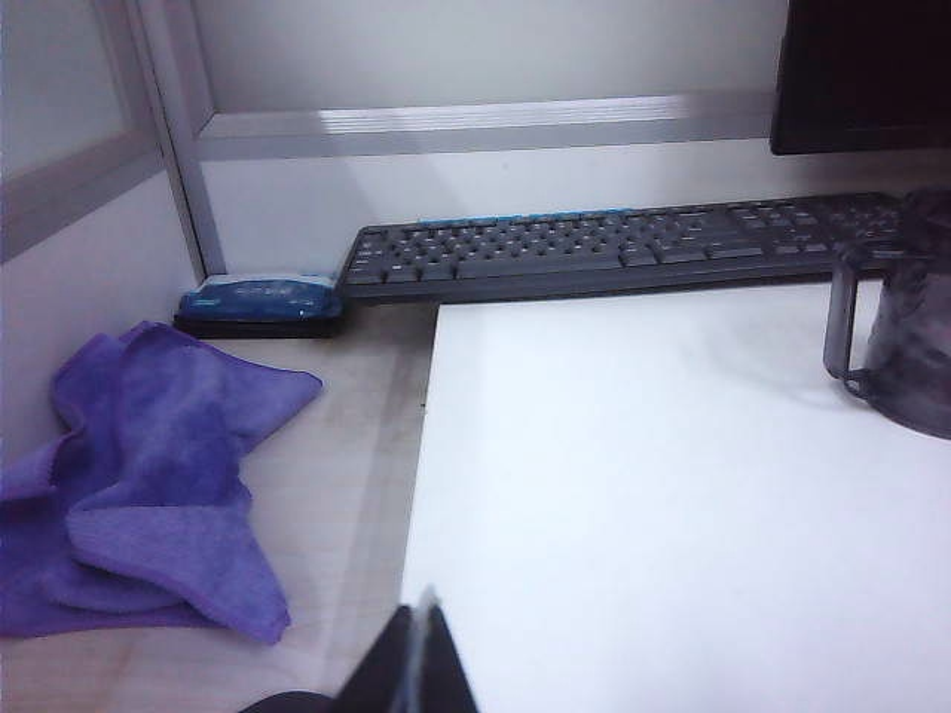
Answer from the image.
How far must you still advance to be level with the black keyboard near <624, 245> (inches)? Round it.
16 in

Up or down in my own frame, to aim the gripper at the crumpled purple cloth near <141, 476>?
Down

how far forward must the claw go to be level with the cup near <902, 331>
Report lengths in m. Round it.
0.21 m

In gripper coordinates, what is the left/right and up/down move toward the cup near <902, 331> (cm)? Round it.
Right: 20 cm, down: 6 cm

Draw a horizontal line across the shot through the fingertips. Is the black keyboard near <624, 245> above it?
Yes

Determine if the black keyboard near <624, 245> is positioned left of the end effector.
No

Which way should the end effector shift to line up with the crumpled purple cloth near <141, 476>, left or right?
Left

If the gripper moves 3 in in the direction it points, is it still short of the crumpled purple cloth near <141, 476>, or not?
Yes

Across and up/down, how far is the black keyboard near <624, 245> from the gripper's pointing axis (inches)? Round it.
Right: 4 in, down: 3 in

